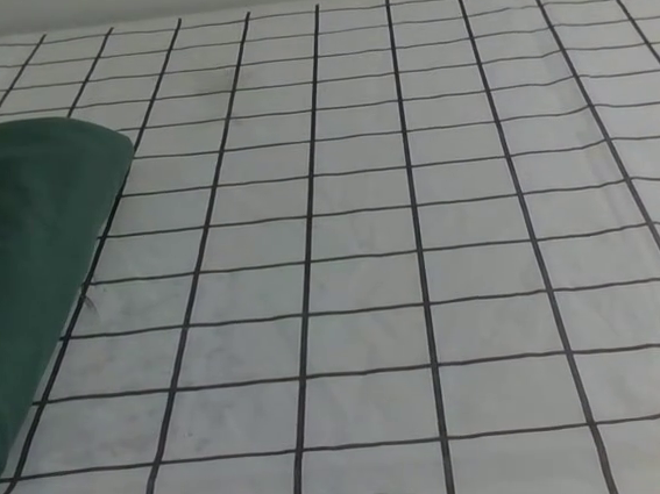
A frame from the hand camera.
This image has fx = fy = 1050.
* **the surface at (136, 57) depth from viewpoint:** 655 mm
* **depth reading for the surface at (92, 271):** 447 mm
* **the surface at (502, 251) depth from viewpoint:** 418 mm
* **the surface at (553, 395) distance from viewpoint:** 340 mm
* **the surface at (553, 395) distance from the surface at (167, 482):** 127 mm
* **the surface at (36, 367) range from camera:** 361 mm
* **depth reading for the surface at (65, 389):** 377 mm
* **estimated 3D distance, the surface at (136, 57) to the surface at (36, 367):** 335 mm
